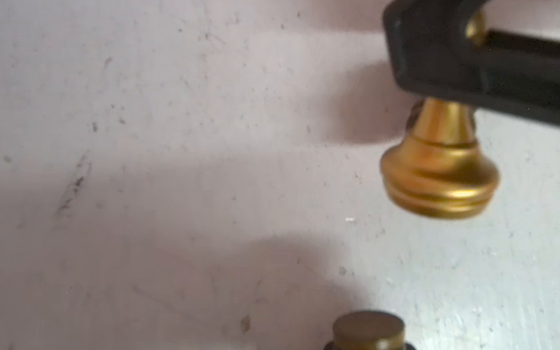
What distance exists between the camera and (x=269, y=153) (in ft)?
0.330

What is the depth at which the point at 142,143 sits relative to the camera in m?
0.098

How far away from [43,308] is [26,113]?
38mm

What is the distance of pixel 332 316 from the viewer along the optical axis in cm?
10.4

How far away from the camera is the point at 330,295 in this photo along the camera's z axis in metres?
0.104

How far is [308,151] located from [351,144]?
1.2cm

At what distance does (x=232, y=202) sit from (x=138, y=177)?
0.021 meters

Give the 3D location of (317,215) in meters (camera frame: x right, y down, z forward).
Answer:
(0.010, 0.009, 0.103)

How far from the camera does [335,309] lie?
104 mm

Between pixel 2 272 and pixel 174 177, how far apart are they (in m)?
0.036

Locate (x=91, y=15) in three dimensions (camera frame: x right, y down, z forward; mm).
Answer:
(-40, -33, 96)

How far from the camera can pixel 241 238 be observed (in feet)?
0.330

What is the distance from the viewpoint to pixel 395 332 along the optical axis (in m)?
0.083

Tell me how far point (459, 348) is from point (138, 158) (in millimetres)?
97

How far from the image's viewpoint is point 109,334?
98mm

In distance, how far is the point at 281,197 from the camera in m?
0.101

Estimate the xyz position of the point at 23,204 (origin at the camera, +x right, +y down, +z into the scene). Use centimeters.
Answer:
(-5.1, 0.5, 9.5)
